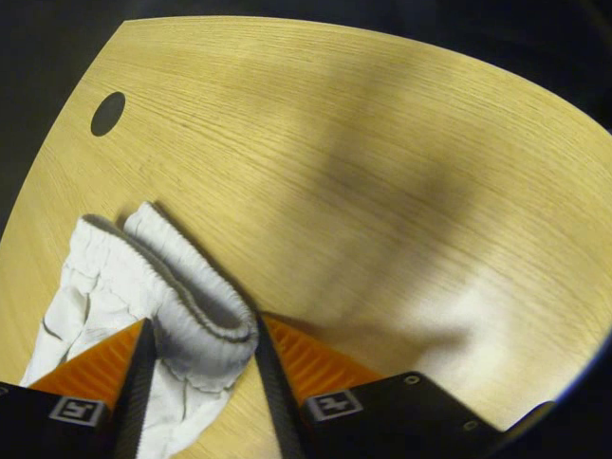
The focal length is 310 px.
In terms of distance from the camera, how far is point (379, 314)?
145 mm

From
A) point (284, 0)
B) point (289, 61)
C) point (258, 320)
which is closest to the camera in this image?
point (258, 320)

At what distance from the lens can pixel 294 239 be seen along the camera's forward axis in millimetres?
165

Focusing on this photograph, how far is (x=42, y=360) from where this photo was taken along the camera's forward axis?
17.5cm

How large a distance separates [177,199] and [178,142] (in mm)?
53

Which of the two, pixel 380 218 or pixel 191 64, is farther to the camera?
pixel 191 64

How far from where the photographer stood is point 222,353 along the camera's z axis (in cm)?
12.9

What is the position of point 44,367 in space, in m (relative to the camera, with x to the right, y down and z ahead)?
(-0.217, 0.162, 0.176)

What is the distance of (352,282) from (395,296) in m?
0.024

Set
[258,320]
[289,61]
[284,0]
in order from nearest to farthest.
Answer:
1. [258,320]
2. [289,61]
3. [284,0]

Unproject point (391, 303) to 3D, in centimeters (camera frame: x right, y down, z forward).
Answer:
(4.5, 4.1, 14.4)

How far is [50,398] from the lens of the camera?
0.167 ft

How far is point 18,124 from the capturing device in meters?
0.240

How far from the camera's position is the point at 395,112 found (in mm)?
162

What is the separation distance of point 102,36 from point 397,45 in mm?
409

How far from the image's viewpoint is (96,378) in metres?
0.075

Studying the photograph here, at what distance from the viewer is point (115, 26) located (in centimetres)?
28.6

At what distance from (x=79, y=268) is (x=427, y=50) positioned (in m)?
0.290

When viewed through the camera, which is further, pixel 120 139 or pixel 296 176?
pixel 120 139

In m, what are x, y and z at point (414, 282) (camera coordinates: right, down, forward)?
(0.055, 0.030, 0.144)

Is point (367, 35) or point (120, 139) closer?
point (367, 35)

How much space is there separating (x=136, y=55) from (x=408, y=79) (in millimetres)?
303

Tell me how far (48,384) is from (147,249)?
4.82 inches
